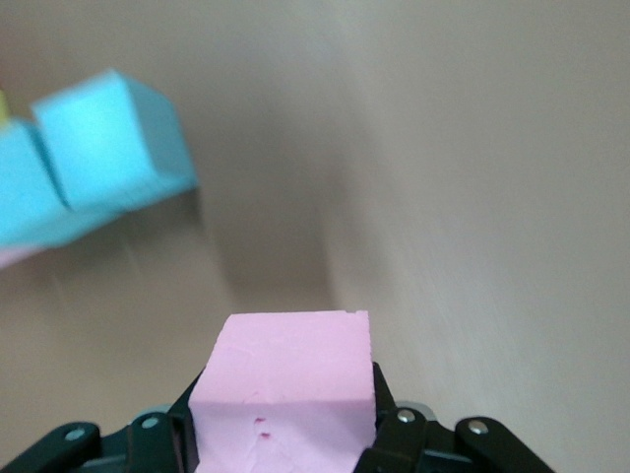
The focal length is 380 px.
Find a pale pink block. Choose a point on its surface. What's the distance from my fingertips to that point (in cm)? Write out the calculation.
Where the fingertips would meet: at (292, 376), depth ≈ 16.4 cm
Pale pink block: at (281, 403), depth ≈ 11.7 cm
Ahead = object depth − fingertip depth = 11.7 − 16.4 = -4.7 cm
Right of the fingertips ≈ 0.0 cm
Down from the fingertips ≈ -0.9 cm
Total distance = √(ahead² + right² + down²) = √((-4.7)² + 0.0² + (-0.9)²) = 4.8 cm
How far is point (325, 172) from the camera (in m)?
0.259
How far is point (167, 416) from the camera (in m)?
0.113
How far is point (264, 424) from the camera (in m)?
0.120
